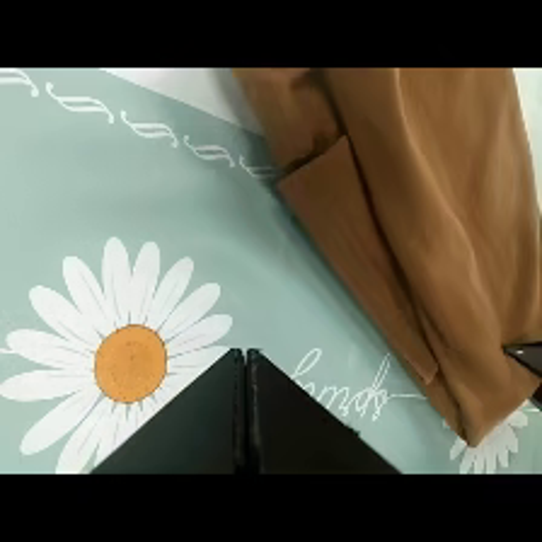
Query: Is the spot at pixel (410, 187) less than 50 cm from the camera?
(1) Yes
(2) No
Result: 1
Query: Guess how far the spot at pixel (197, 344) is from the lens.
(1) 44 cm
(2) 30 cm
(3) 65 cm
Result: 2
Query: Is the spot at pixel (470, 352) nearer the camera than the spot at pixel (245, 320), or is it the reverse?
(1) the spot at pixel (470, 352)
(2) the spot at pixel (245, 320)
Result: 2
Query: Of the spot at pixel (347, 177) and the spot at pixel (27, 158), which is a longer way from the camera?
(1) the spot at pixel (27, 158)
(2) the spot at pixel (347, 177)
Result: 2
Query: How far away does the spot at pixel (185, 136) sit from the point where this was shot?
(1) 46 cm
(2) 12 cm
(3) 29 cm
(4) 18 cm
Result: 3
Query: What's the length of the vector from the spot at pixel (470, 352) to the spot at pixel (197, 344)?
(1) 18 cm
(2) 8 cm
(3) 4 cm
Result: 1
